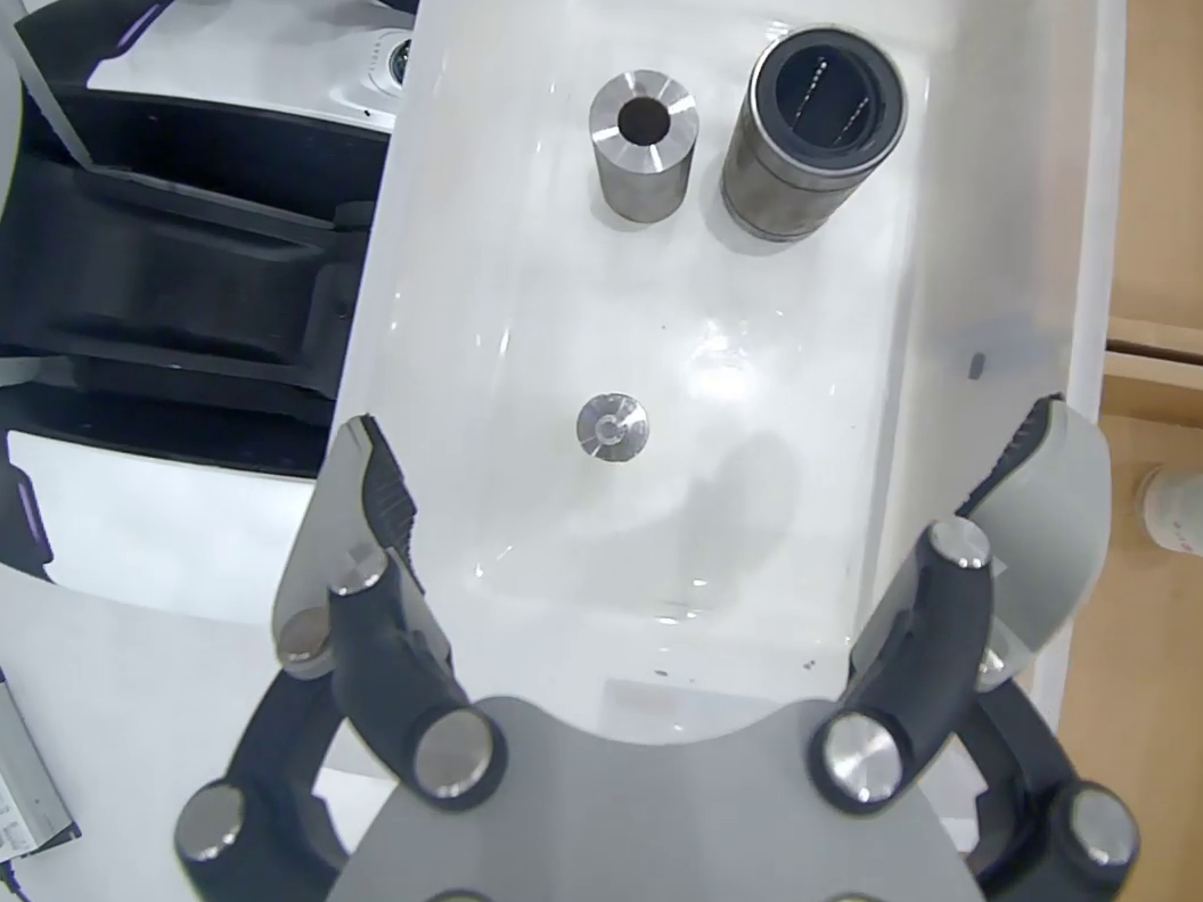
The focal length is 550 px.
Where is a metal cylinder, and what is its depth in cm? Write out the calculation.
Position in the image: (825, 104)
Edges: (751, 79), (860, 184)
Span in the image = √((860 − 751)² + (184 − 79)²) = 151 px
Actual span ≈ 4.8 cm
Depth = focal length × actual span ÷ span in the image = 550 × 4.8 ÷ 151 = 17.5 cm
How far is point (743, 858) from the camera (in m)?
0.051
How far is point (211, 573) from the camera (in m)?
0.452
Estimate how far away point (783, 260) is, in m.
0.240
